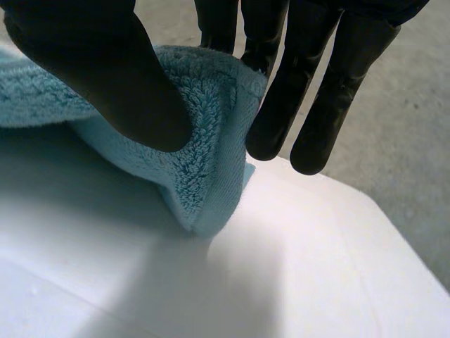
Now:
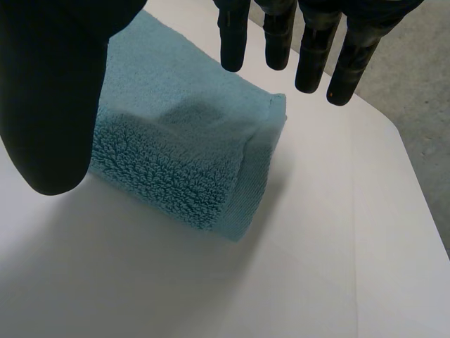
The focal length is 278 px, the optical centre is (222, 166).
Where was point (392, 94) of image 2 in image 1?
[358, 169]
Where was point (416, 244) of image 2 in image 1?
out of view
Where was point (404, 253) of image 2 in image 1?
out of view
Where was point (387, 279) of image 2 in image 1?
out of view
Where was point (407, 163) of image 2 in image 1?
[399, 237]
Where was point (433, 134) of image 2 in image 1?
[407, 199]
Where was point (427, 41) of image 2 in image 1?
[371, 123]
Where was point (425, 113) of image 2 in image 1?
[393, 181]
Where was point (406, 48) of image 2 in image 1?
[356, 130]
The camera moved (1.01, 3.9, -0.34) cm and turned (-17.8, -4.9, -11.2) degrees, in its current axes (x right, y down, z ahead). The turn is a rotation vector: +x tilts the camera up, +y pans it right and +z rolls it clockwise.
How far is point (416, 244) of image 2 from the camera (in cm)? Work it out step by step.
Match in image 1: out of view, so can't triangulate
Depth ≈ 27.2 cm
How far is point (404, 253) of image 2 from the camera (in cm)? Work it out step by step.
Match in image 1: out of view, so can't triangulate
Depth ≈ 24.9 cm
